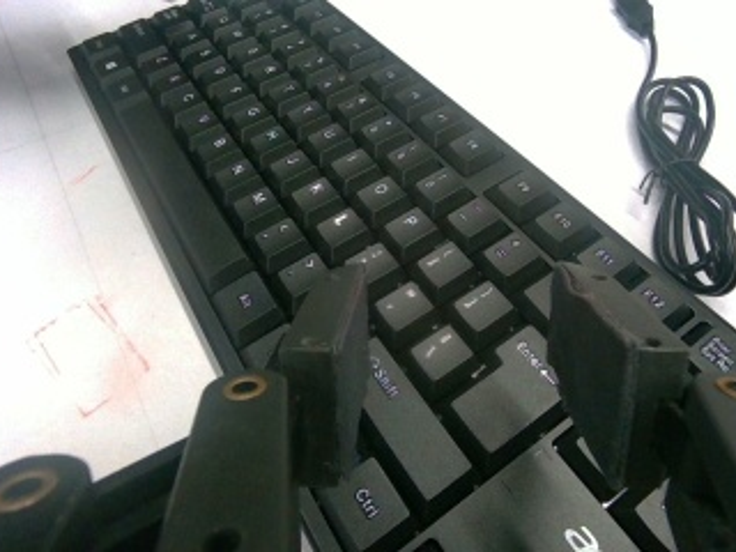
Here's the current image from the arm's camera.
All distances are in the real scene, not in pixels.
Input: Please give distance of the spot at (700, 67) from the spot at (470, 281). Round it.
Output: Approximately 0.19 m
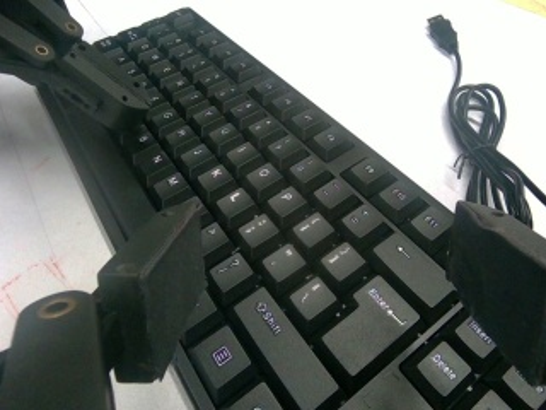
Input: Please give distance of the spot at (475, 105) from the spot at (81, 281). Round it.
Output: Approximately 0.24 m
